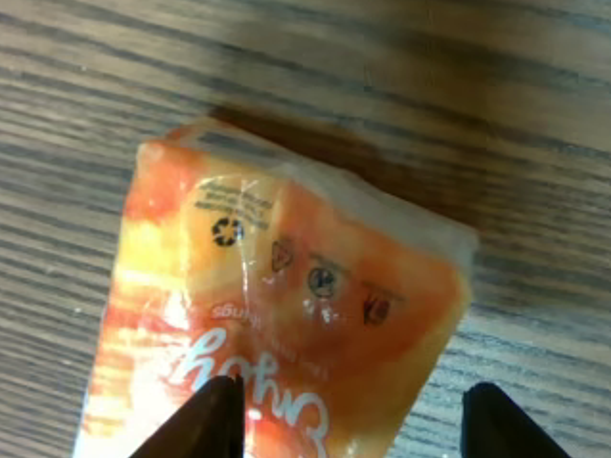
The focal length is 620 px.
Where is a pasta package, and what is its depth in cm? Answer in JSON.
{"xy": [294, 278], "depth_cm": 8.9}
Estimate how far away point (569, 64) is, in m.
0.098
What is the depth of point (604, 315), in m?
0.109
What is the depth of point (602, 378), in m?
0.112
